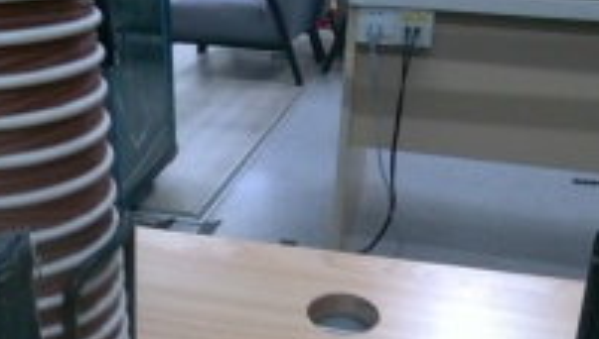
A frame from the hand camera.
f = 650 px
I need to know: is the spot at column 356, row 272 nearer the camera than the spot at column 347, row 218 is?
Answer:
Yes
I need to know: is the spot at column 382, row 298 nearer the camera than the spot at column 514, row 132 is?
Answer:
Yes
I need to know: is the spot at column 141, row 215 nearer the camera than the spot at column 496, row 93 is?
Answer:
No
What's the range from the camera to the spot at column 284, row 93? Report lengths in m.
Answer:
I'd estimate 3.34 metres.
